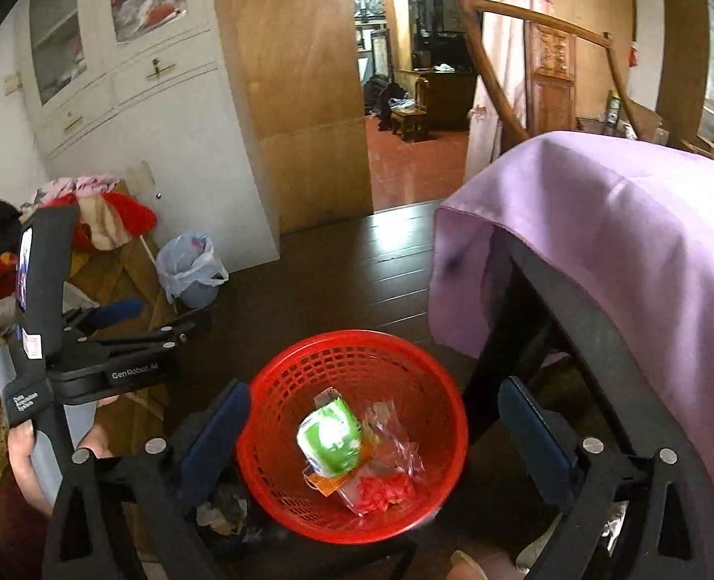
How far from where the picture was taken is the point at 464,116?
2759mm

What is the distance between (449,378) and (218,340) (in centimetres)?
100.4

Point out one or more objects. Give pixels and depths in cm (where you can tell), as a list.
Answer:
- red basket (274, 455): 28.6 cm
- green carton (331, 437)

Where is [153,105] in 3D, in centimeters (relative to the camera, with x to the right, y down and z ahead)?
(-69.4, -61.5, 72.9)

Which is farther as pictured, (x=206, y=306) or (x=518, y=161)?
(x=206, y=306)

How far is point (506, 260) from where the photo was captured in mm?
288

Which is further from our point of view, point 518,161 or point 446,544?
point 446,544

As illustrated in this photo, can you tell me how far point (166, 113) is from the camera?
2.530 feet

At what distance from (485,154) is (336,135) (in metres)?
0.92

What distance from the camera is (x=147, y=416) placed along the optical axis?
2.447 feet

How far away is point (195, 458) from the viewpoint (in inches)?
2.66

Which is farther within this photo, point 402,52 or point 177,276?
point 402,52

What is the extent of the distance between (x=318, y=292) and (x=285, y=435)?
2.932ft

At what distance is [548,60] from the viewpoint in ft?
1.65

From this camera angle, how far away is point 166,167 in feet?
2.96

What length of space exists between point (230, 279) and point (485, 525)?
51.34 inches

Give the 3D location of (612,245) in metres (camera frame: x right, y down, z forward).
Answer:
(0.150, -0.028, 0.135)

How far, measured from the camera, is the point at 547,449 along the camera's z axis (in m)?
0.07
